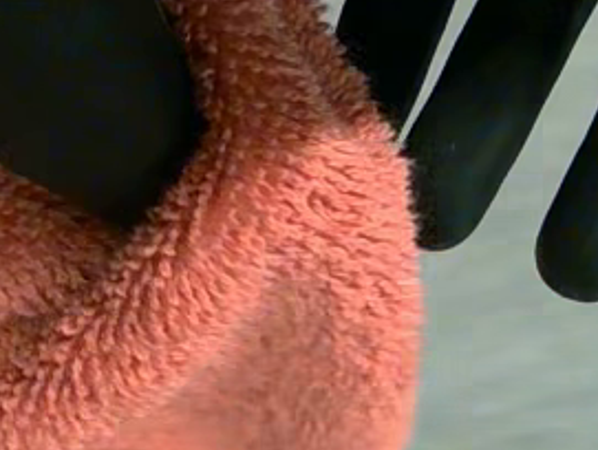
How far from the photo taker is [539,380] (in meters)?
0.585

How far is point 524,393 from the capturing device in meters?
0.589

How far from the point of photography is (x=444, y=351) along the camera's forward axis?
23.62 inches

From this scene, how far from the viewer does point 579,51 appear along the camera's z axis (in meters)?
0.551

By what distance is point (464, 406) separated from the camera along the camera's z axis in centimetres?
60.2

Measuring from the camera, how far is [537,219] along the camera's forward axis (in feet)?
1.877
